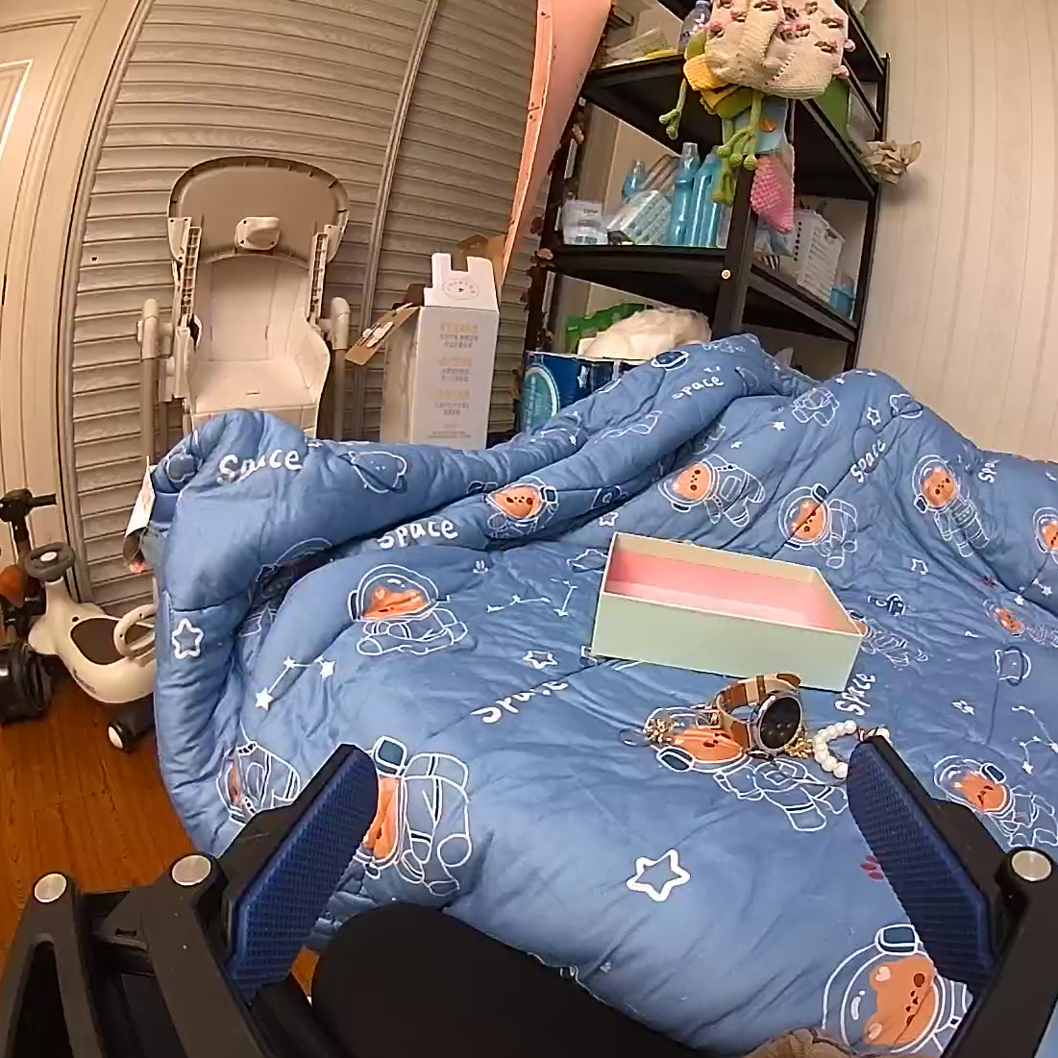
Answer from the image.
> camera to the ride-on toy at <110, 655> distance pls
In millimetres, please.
~890 millimetres.
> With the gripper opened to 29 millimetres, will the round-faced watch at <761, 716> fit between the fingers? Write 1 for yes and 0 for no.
0
